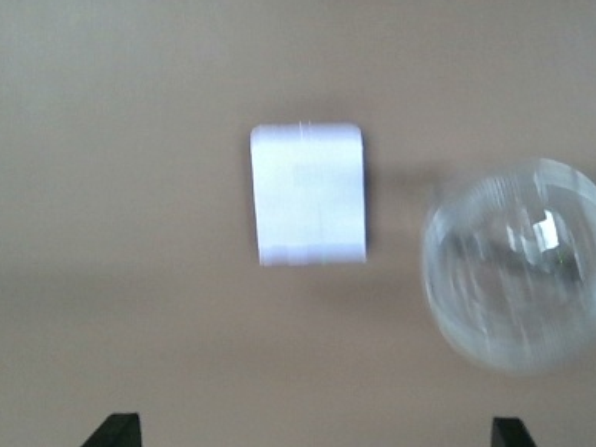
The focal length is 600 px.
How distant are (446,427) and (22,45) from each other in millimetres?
408

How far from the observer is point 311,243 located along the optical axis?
1.387 ft

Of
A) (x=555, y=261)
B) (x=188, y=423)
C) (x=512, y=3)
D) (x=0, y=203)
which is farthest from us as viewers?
(x=188, y=423)

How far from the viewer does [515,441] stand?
0.127 m

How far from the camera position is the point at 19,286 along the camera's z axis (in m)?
0.445

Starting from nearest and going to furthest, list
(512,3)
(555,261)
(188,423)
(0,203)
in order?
1. (555,261)
2. (512,3)
3. (0,203)
4. (188,423)

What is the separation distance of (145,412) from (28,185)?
18.6 cm

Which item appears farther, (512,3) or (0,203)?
(0,203)

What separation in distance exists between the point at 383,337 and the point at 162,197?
0.189 meters

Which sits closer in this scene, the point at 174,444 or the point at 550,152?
the point at 550,152

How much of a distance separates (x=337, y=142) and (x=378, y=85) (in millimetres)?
48

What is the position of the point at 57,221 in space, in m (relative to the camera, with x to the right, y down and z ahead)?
(-0.166, -0.001, 0.433)

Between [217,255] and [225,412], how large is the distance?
0.404 feet

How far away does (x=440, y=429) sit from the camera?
45.6 cm

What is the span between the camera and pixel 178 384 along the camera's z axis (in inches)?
17.97

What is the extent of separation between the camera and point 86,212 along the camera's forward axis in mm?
431

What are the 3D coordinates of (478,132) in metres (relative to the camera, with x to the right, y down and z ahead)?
(0.126, -0.064, 0.405)

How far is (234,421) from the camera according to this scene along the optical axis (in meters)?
0.462

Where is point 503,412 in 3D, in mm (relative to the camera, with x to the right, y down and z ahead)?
(160, 148, 451)

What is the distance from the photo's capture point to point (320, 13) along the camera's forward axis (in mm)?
394

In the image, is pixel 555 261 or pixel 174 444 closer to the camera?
pixel 555 261

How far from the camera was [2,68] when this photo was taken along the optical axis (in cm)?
41.2

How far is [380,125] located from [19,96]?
0.796ft
